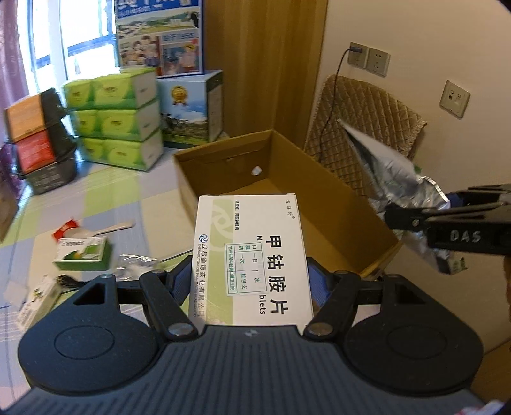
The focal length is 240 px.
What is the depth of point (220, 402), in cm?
3.6
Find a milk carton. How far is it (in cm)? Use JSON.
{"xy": [192, 105], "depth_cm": 54.1}
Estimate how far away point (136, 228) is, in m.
0.429
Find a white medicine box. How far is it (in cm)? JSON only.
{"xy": [252, 259], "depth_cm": 13.8}
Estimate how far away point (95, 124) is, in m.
0.483
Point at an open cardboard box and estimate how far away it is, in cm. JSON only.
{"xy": [319, 188], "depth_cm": 40.8}
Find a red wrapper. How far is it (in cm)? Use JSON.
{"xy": [64, 228], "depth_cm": 37.6}
